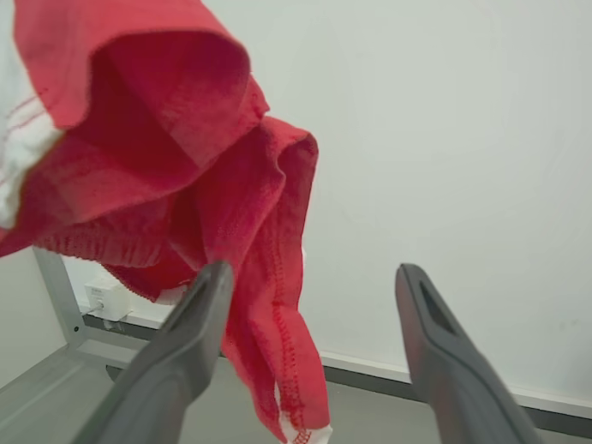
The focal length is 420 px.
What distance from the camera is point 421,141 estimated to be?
0.613 meters

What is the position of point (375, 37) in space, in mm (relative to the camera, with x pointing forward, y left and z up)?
(597, -111, 258)

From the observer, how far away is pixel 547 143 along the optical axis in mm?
539

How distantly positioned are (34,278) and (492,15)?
3.036ft

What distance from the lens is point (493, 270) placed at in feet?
2.051

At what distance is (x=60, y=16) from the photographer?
0.108 meters

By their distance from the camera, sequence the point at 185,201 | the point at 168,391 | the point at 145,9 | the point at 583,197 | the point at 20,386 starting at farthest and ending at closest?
the point at 20,386, the point at 583,197, the point at 185,201, the point at 145,9, the point at 168,391

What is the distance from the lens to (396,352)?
75.4cm

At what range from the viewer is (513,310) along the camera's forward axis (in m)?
0.631

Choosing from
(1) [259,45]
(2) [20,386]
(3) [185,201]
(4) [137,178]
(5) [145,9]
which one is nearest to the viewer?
(5) [145,9]

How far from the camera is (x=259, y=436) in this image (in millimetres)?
737

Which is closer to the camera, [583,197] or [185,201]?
[185,201]

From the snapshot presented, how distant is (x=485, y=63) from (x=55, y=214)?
1.842 ft

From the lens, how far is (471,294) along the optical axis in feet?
2.140

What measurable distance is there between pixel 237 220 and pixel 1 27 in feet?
0.304

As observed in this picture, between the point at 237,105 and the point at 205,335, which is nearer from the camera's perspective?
the point at 205,335

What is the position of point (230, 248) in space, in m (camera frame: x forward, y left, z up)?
(0.146, 0.023, -0.009)

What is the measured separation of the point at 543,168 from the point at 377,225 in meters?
0.254

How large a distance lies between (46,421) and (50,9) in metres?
0.959

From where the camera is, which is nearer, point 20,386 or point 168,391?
point 168,391

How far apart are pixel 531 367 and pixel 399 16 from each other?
22.57 inches

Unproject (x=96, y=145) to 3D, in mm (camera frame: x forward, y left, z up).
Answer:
(125, 58, 22)

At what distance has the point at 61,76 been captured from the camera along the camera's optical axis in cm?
10.9
